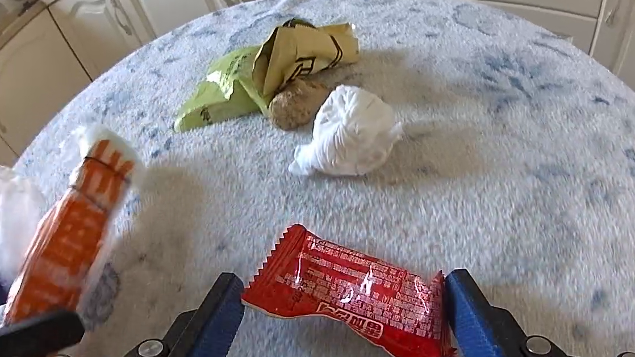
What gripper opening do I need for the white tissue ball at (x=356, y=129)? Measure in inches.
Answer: Something like 1.3 in.
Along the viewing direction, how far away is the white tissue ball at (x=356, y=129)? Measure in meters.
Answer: Looks like 0.136 m.
